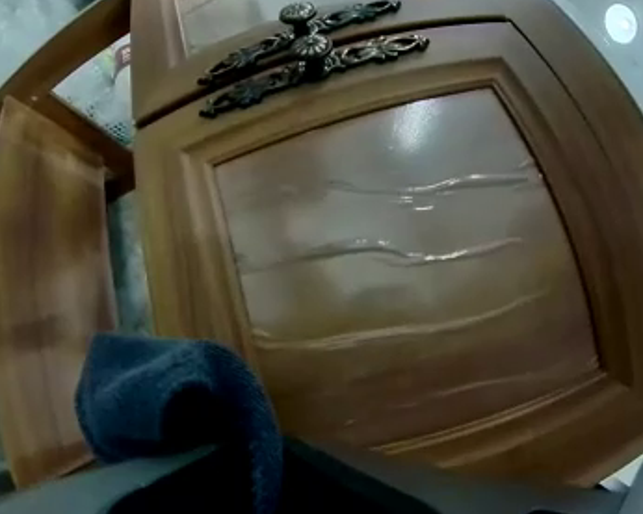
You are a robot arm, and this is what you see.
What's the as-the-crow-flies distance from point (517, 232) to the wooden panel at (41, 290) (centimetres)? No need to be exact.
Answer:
Around 48 centimeters.
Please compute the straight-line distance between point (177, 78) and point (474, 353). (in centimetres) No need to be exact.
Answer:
It's about 24 centimeters.
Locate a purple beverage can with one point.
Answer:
I can't answer that: there isn't a purple beverage can in the photo.
